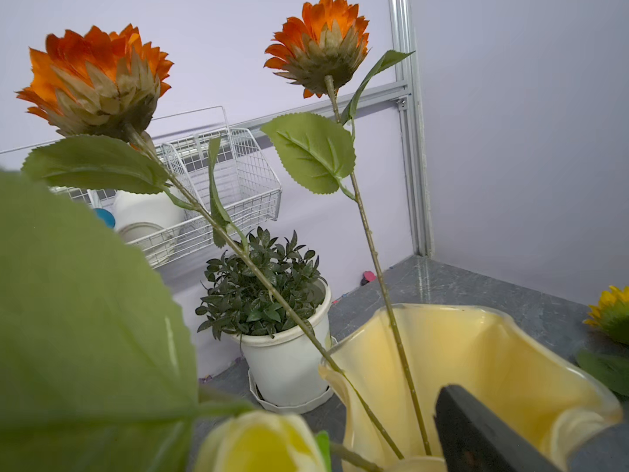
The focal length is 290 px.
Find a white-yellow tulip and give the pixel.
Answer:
[260, 457]

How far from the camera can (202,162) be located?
475 millimetres

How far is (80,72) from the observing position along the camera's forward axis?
15.3cm

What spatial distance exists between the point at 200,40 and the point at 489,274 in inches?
29.17

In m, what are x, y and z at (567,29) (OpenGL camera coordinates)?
(0.378, 0.293, -0.480)

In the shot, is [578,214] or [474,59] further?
[474,59]

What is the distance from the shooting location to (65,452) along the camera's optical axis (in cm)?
5.0

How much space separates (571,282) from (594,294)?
3.3cm

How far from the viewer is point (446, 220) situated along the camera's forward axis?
2.525 feet

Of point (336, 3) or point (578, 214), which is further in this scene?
point (578, 214)

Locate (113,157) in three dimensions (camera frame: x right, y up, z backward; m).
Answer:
(-0.123, 0.045, -0.169)

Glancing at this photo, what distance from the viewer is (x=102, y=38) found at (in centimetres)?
15.3

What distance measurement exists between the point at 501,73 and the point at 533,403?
571mm

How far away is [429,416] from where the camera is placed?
0.240 metres

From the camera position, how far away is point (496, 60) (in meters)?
0.565

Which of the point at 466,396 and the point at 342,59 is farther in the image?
the point at 342,59

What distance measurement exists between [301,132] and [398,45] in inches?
21.70

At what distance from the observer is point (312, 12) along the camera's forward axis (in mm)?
246
